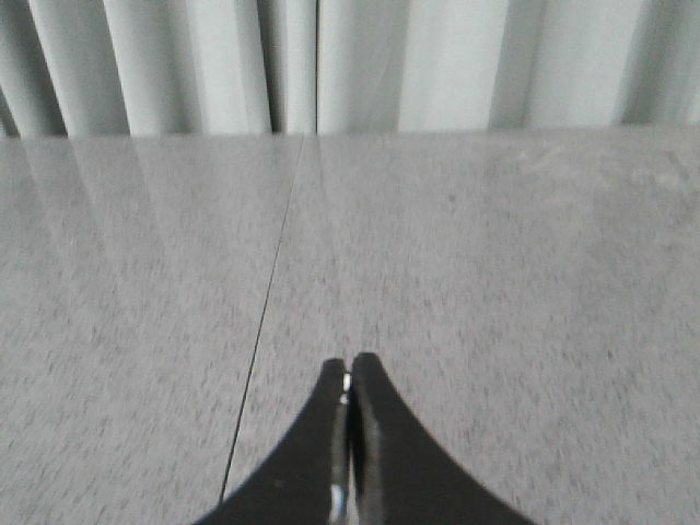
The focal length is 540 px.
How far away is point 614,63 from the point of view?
2.191ft

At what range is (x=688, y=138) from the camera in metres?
0.668

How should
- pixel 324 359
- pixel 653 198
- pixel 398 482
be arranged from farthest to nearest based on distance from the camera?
1. pixel 653 198
2. pixel 324 359
3. pixel 398 482

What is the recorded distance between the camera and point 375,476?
7.2cm

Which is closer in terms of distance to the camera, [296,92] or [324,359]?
[324,359]

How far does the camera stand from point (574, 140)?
2.195 ft

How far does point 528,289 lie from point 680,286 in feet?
0.380

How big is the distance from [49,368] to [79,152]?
0.395 meters

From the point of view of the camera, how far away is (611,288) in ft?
1.367

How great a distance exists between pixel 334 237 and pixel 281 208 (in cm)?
8.0

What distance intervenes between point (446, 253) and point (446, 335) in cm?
10.7

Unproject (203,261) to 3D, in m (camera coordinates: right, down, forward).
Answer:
(-0.122, 0.010, 0.461)

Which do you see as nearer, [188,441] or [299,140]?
[188,441]

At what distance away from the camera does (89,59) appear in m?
0.701

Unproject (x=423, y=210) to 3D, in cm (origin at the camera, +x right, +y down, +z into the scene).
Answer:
(7.6, -3.9, 52.9)

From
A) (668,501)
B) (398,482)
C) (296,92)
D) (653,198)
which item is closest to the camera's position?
(398,482)

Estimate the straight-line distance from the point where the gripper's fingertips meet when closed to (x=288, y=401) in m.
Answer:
0.223

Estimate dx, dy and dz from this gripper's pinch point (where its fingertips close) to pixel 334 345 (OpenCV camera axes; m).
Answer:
(-0.011, 0.033, 0.253)

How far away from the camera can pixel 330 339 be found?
0.375m

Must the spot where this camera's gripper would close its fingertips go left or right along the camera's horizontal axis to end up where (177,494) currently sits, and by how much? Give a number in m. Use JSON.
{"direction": "left", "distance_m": 0.089}

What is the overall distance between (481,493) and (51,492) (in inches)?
11.37

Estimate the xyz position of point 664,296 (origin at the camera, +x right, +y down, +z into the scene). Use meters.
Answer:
(0.237, 0.035, 0.406)

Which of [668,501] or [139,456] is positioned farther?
[139,456]

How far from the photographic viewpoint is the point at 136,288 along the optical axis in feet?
1.412

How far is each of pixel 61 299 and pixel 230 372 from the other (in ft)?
0.544

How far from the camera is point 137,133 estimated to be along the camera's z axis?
0.723 meters

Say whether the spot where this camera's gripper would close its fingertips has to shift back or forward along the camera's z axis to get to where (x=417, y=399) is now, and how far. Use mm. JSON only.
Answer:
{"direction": "forward", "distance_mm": 211}
